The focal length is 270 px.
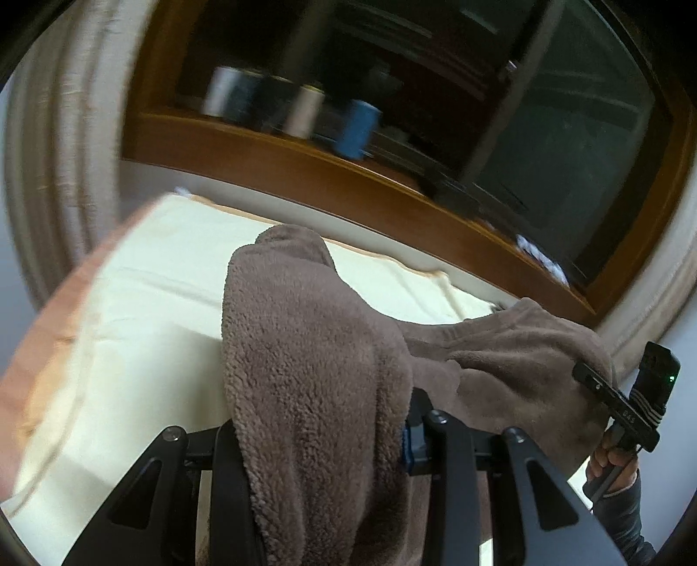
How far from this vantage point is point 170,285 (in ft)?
0.916

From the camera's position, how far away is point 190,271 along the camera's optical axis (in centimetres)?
30.8

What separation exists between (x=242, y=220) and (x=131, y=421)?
0.367 metres

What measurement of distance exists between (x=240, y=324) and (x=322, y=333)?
1.07 inches

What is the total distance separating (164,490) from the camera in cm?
4.2

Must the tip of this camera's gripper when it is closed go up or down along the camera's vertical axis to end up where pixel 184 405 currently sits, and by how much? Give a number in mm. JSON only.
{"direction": "down", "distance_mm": 63}

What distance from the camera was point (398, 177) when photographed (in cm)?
45.8

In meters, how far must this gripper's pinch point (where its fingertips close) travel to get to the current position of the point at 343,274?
0.319

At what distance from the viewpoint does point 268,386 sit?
0.234ft

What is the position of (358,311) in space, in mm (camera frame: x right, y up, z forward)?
(6, -6, 100)

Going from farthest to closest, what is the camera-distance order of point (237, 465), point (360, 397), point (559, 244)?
point (559, 244) > point (360, 397) > point (237, 465)

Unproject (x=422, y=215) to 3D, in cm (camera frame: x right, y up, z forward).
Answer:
(15.0, 15.0, 47.4)

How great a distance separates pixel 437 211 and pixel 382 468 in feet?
1.565

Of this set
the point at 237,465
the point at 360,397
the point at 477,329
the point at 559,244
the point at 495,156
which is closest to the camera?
the point at 237,465

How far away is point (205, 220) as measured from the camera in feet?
1.293

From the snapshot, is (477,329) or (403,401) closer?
(403,401)

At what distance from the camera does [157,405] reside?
7.09 inches

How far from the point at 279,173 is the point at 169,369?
359 mm

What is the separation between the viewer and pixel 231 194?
446mm

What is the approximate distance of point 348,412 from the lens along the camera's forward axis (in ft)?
0.247

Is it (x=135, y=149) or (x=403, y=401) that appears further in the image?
(x=135, y=149)

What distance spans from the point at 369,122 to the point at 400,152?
0.138 m

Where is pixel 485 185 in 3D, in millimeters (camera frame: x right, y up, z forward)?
(341, 263, 540)

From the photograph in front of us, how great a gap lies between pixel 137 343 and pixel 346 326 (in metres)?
0.240

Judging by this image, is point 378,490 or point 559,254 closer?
point 378,490

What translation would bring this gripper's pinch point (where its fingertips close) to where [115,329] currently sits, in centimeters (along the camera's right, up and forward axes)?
(-23.5, -0.1, 7.2)

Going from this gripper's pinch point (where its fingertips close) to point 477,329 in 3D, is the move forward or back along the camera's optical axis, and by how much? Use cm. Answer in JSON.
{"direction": "forward", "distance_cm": 5.0}
